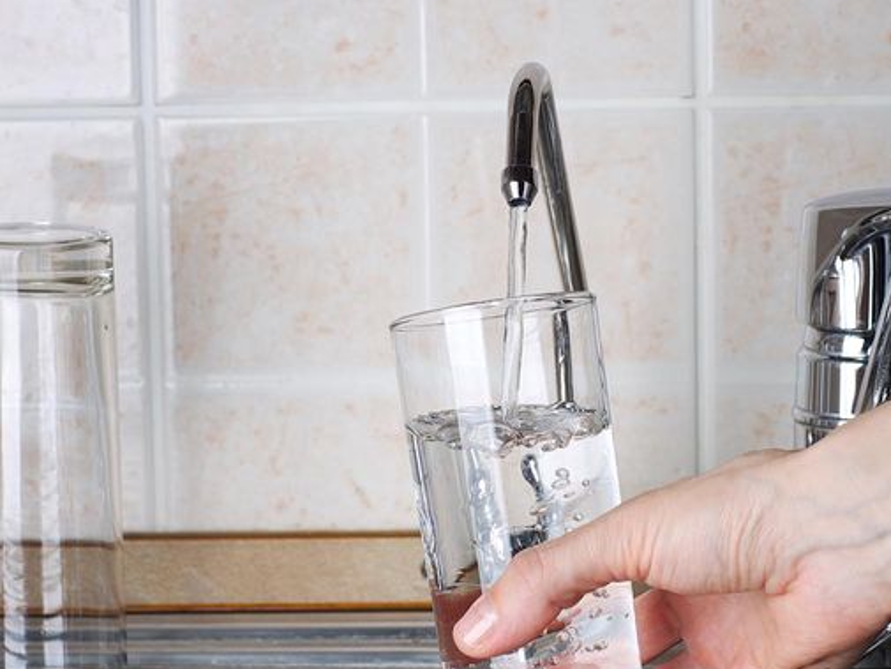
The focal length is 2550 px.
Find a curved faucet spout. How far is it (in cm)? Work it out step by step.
Position in the image: (551, 163)
Edge pixels: (519, 69), (570, 290)
Apparent span = sqrt((570 - 519)**2 + (290 - 69)**2) = 227 px
Real span ~ 7.5 cm
Distance = focal length * real span / apparent span = 2550 * 7.5 / 227 = 84.3 cm
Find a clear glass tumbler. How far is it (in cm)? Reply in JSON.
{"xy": [503, 505], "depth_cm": 69.9}
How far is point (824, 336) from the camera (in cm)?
87.9
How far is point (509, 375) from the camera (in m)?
0.69
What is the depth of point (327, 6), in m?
0.98
